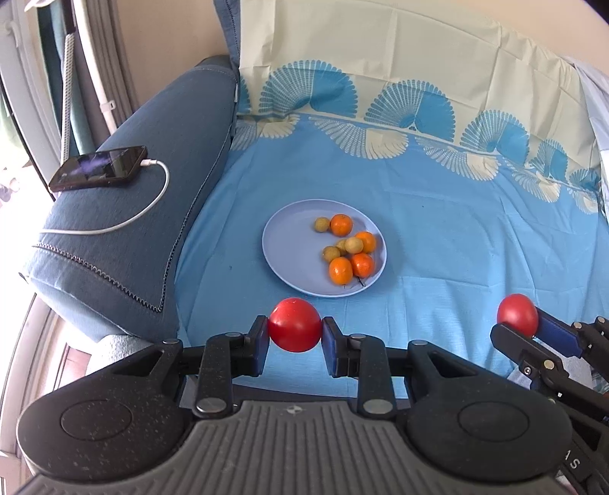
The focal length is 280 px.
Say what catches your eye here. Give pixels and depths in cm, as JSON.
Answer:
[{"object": "dark blue sofa armrest", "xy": [126, 236], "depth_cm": 28.4}, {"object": "blue patterned sheet", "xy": [476, 236], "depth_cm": 48.4}, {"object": "phone", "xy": [99, 168], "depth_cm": 30.3}, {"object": "red tomato", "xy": [294, 324], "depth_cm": 13.3}, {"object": "pale blue plate", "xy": [289, 244], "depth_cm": 44.3}]

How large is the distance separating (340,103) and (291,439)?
29.25 inches

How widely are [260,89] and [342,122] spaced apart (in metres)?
0.221

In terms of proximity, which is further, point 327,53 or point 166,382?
point 327,53

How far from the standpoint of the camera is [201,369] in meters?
0.076

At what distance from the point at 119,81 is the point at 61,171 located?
0.666 metres

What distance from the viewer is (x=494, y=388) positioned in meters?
0.057

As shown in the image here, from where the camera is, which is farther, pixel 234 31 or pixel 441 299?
pixel 234 31

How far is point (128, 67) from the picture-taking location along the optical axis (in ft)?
2.345

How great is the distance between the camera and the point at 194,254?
0.428 metres

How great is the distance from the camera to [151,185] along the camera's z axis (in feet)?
1.077

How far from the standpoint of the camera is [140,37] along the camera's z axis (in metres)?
0.635

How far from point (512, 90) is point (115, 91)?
124.5cm

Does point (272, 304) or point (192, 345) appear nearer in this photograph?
point (192, 345)

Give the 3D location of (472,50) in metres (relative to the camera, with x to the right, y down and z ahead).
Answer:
(0.466, -0.545, 0.494)

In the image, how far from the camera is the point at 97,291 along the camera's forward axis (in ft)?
0.784

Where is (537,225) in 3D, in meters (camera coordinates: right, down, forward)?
(0.593, -0.071, 0.509)

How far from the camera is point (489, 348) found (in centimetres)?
34.3
